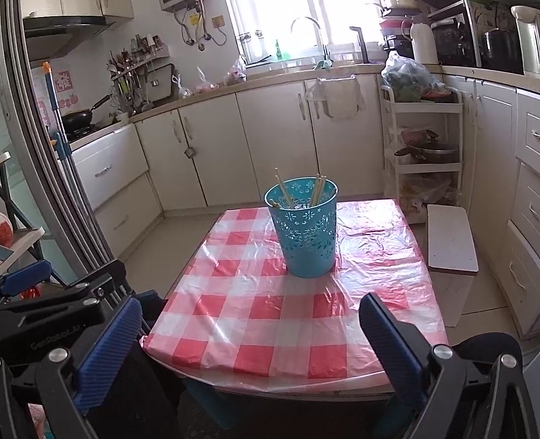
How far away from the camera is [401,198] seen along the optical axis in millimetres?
1214

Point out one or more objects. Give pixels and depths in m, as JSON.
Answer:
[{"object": "small white stool", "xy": [452, 245], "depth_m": 0.708}, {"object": "white tiered cart", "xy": [426, 140], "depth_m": 1.122}]

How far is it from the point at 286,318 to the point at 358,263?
190mm

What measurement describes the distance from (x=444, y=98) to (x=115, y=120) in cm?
219.6

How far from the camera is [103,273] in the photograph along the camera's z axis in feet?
0.475

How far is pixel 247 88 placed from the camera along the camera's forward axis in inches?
51.26

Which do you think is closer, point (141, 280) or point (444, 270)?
point (444, 270)

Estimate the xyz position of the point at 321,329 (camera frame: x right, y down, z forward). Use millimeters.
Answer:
(84, 173, 395)

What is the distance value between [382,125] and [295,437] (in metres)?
1.380

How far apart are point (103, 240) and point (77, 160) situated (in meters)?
0.658

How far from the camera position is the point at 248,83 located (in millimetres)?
1286

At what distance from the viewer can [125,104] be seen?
182.5 cm

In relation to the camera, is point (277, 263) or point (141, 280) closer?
point (277, 263)

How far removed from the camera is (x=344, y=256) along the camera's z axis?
54.5cm

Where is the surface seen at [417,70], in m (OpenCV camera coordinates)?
(0.629, -0.617, 0.872)

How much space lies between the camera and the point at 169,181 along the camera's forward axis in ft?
5.576

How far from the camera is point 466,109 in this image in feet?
2.856

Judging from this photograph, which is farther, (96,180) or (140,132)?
(140,132)
